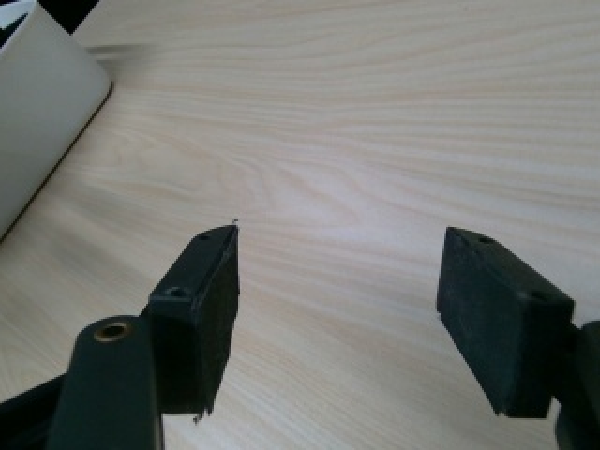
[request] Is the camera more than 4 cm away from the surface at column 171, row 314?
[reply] Yes.
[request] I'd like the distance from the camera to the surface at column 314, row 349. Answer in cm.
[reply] Looks like 18.6 cm.
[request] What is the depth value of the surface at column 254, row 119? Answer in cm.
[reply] Looks like 29.1 cm.
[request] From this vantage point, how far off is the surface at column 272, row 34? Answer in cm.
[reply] Maybe 33.4 cm.
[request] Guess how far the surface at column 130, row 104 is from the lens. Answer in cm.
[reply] Looks like 40.1 cm.
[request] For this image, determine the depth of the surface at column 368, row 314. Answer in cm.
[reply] Roughly 18.2 cm.
